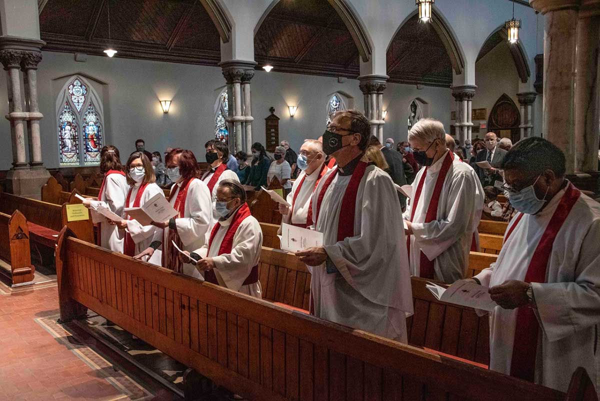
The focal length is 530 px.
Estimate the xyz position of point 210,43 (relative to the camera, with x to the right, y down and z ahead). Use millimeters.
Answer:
(-2723, -4763, 16203)

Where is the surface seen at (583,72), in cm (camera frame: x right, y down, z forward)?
(255, -115, 482)

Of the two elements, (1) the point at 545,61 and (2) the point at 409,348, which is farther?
(1) the point at 545,61

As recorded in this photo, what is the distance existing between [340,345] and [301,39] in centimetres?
1608

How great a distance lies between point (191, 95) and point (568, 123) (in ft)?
44.2

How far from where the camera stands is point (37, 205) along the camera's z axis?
8.27 metres

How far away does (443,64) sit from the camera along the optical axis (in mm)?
22016

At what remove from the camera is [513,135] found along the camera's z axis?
834 inches

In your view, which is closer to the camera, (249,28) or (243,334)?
(243,334)

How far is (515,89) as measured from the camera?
2098 cm

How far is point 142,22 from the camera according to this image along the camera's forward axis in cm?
1451

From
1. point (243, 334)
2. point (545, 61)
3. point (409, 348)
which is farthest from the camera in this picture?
point (545, 61)

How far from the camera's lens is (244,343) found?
3037 mm

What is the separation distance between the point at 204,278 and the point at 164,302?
353 millimetres

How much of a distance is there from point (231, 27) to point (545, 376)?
36.0ft

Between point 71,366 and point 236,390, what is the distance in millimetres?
1755

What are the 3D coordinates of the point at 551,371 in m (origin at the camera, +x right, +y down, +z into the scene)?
(0.91, 0.62, 1.93)

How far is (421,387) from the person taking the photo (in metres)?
2.10

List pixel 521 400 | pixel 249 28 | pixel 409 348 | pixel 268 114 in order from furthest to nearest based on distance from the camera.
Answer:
pixel 268 114 → pixel 249 28 → pixel 409 348 → pixel 521 400

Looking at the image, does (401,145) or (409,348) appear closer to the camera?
(409,348)

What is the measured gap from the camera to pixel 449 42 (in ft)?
52.4

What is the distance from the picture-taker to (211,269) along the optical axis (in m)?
3.26

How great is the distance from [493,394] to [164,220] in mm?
2678
